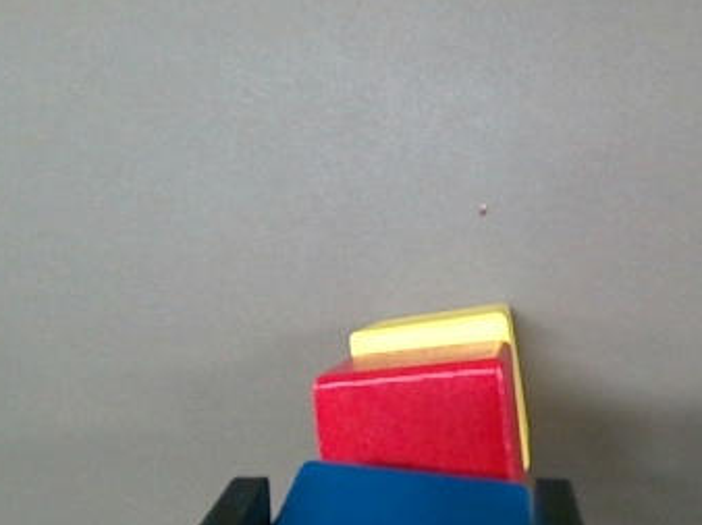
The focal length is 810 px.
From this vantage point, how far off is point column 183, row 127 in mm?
Approximately 323 millimetres
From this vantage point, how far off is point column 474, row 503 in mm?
Approximately 154 millimetres
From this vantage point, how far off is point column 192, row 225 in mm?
Approximately 322 millimetres
